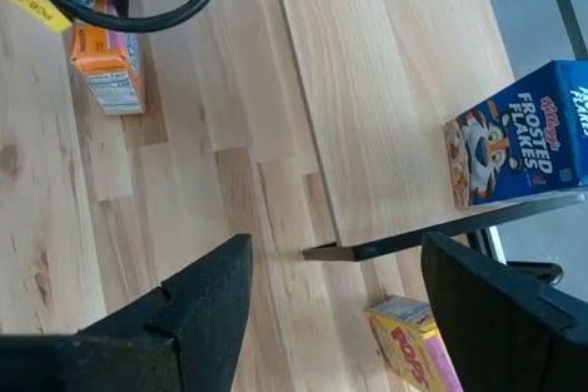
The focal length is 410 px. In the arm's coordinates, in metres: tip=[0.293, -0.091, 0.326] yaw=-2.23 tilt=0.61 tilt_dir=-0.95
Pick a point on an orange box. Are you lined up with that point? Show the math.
Orange box: pixel (105, 60)
Where the gripper would land, going straight down: (251, 264)
Gap right in the image ≈ -0.131 m
Gap up in the image ≈ 0.156 m
Image right, in the arm's axes = (cos(yaw), sin(yaw)) = (cos(-2.23), sin(-2.23)) = (-0.612, -0.790)
Image up, in the arm's axes = (-sin(yaw), cos(yaw)) = (0.790, -0.612)
Move = gap right * image right + gap up * image up = -0.131 * (-0.612, -0.790) + 0.156 * (0.790, -0.612) = (0.203, 0.008) m
New position = tip + move = (0.293, -0.091) + (0.203, 0.008) = (0.496, -0.083) m
Length of the move = sqrt(0.203^2 + 0.008^2) = 0.203 m
Lined up (within 0.02 m)? 0.203 >= 0.02, so no
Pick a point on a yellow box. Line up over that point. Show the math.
Yellow box: pixel (400, 318)
Where the gripper would land, going straight down: (251, 264)
Gap right in the image ≈ 0.131 m
Gap up in the image ≈ -0.050 m
Image right, in the arm's axes = (cos(yaw), sin(yaw)) = (cos(-2.23), sin(-2.23)) = (-0.612, -0.790)
Image up, in the arm's axes = (-sin(yaw), cos(yaw)) = (0.790, -0.612)
Move = gap right * image right + gap up * image up = 0.131 * (-0.612, -0.790) + (-0.050) * (0.790, -0.612) = (-0.120, -0.073) m
New position = tip + move = (0.293, -0.091) + (-0.120, -0.073) = (0.173, -0.164) m
Length of the move = sqrt((-0.120)^2 + (-0.073)^2) = 0.140 m
Lined up before the move (within 0.02 m)? 0.140 >= 0.02, so no
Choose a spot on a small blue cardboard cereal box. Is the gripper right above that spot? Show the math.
Small blue cardboard cereal box: pixel (539, 142)
Where the gripper would land, going straight down: (251, 264)
Gap right in the image ≈ 0.153 m
Gap up in the image ≈ 0.069 m
Image right, in the arm's axes = (cos(yaw), sin(yaw)) = (cos(-2.23), sin(-2.23)) = (-0.612, -0.790)
Image up, in the arm's axes = (-sin(yaw), cos(yaw)) = (0.790, -0.612)
Move = gap right * image right + gap up * image up = 0.153 * (-0.612, -0.790) + 0.069 * (0.790, -0.612) = (-0.039, -0.163) m
New position = tip + move = (0.293, -0.091) + (-0.039, -0.163) = (0.254, -0.254) m
Length of the move = sqrt((-0.039)^2 + (-0.163)^2) = 0.168 m
Lined up (within 0.02 m)? 0.168 >= 0.02, so no
